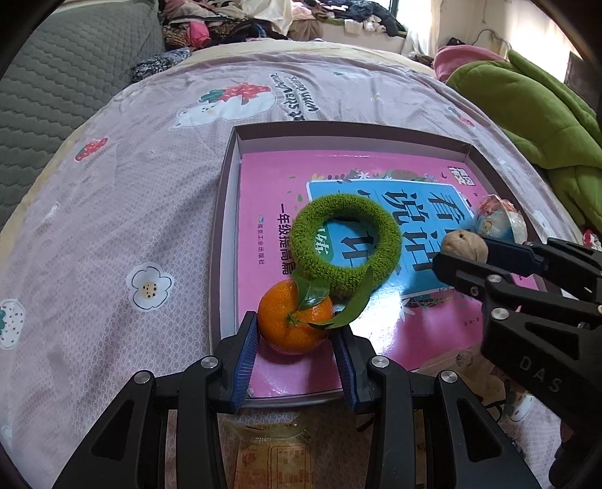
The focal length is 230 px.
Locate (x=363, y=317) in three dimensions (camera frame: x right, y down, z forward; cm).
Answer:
(4.0, 3.6, 13.5)

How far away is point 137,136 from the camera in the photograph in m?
0.239

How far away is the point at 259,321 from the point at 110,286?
120 millimetres

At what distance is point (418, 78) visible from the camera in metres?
0.444

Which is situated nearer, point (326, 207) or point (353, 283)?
point (353, 283)

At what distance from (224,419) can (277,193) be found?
0.166 metres

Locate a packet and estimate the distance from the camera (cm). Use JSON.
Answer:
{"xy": [275, 455], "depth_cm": 7.6}

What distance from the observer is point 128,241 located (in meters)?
0.150

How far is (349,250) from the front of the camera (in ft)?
0.523

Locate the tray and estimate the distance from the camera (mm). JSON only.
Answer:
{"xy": [226, 211], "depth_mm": 152}

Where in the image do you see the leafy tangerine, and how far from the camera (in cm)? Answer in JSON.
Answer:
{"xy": [292, 320], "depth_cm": 9.8}

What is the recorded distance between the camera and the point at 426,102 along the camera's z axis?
0.341 m

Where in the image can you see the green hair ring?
[344,245]

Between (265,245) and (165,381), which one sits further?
(265,245)

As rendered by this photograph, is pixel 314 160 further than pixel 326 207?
Yes

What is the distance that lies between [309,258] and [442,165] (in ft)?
0.720

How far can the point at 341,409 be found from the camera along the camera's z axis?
103 mm

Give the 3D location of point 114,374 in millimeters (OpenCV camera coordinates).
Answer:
(-114, 73, 97)

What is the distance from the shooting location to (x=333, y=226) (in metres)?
0.169

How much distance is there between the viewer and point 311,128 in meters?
0.206

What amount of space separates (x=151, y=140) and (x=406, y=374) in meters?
0.340

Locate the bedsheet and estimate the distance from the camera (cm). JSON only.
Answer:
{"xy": [113, 211], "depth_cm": 16.7}
